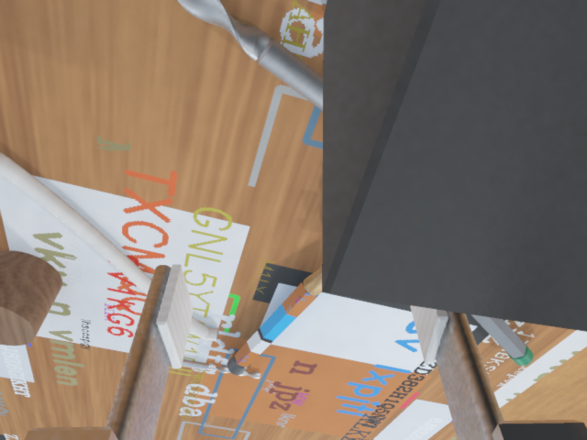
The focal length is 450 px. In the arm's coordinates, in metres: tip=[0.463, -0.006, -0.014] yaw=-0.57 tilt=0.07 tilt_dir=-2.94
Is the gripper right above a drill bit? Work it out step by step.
Drill bit: pixel (262, 49)
Where the gripper would land: (306, 161)
Error right in the picture ≈ -0.012 m
Error up in the picture ≈ 0.042 m
Picture right, in the arm's axes = (cos(yaw), sin(yaw)) = (cos(-0.57), sin(-0.57)) = (0.842, -0.540)
Picture up, in the arm's axes = (-sin(yaw), cos(yaw)) = (0.540, 0.842)
Move = error right · picture right + error up · picture up = -0.012 · (0.842, -0.540) + 0.042 · (0.540, 0.842) = (0.013, 0.042) m
Target = tip + move = (0.463, -0.006) + (0.013, 0.042) = (0.476, 0.036) m
Distance to move = √(0.013² + 0.042²) = 0.044 m
Lined up (within 0.02 m)? 0.044 ≥ 0.02, so no
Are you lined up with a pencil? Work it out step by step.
Pencil: pixel (277, 323)
Where the gripper would land: (306, 161)
Error right in the picture ≈ -0.014 m
Error up in the picture ≈ -0.086 m
Picture right, in the arm's axes = (cos(yaw), sin(yaw)) = (cos(-0.57), sin(-0.57)) = (0.842, -0.540)
Picture up, in the arm's axes = (-sin(yaw), cos(yaw)) = (0.540, 0.842)
Move = error right · picture right + error up · picture up = -0.014 · (0.842, -0.540) + (-0.086) · (0.540, 0.842) = (-0.058, -0.065) m
Target = tip + move = (0.463, -0.006) + (-0.058, -0.065) = (0.405, -0.071) m
Distance to move = √((-0.058)² + (-0.065)²) = 0.087 m
Lined up (within 0.02 m)? 0.087 ≥ 0.02, so no
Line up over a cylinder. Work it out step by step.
Cylinder: pixel (25, 295)
Where the gripper would land: (306, 161)
Error right in the picture ≈ -0.118 m
Error up in the picture ≈ -0.057 m
Picture right, in the arm's axes = (cos(yaw), sin(yaw)) = (cos(-0.57), sin(-0.57)) = (0.842, -0.540)
Picture up, in the arm's axes = (-sin(yaw), cos(yaw)) = (0.540, 0.842)
Move = error right · picture right + error up · picture up = -0.118 · (0.842, -0.540) + (-0.057) · (0.540, 0.842) = (-0.130, 0.016) m
Target = tip + move = (0.463, -0.006) + (-0.130, 0.016) = (0.333, 0.010) m
Distance to move = √((-0.130)² + 0.016²) = 0.131 m
Lined up already (within 0.02 m)? 0.131 ≥ 0.02, so no
